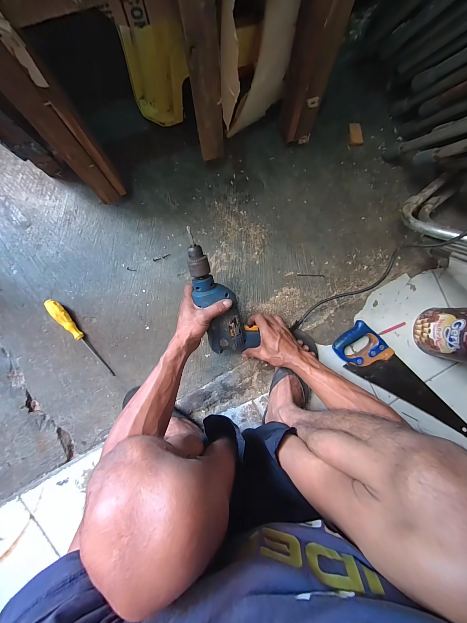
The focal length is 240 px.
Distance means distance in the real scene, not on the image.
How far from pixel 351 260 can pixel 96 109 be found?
70.9cm

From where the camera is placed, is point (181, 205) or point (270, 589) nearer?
point (270, 589)

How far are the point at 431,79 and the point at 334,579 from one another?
83.3cm

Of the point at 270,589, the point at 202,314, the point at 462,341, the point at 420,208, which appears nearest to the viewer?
the point at 270,589

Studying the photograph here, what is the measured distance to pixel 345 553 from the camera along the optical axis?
0.754ft

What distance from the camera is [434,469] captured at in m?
0.193

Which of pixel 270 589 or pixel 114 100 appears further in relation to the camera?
pixel 114 100

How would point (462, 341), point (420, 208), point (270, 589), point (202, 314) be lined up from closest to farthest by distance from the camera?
point (270, 589) < point (202, 314) < point (462, 341) < point (420, 208)

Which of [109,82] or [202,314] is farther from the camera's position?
[109,82]

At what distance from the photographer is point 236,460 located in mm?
363

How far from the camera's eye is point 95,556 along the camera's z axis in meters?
0.160

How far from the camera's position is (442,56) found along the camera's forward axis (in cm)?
45.5

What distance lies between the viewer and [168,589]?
6.18 inches

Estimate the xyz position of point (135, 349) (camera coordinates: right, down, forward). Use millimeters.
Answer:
(-243, 94, 580)

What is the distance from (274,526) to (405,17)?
827 millimetres

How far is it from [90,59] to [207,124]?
0.304 meters

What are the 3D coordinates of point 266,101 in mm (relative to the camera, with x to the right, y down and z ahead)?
(70, -452, 505)

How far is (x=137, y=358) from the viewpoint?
0.581 meters

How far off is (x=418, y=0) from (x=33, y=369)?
3.429ft

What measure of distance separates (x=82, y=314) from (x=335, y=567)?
61.5 centimetres

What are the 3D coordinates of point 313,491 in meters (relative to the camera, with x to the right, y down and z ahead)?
(0.104, 0.236, 0.307)

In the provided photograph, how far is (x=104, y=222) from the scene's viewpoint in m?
0.561

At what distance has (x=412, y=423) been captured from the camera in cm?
64.5
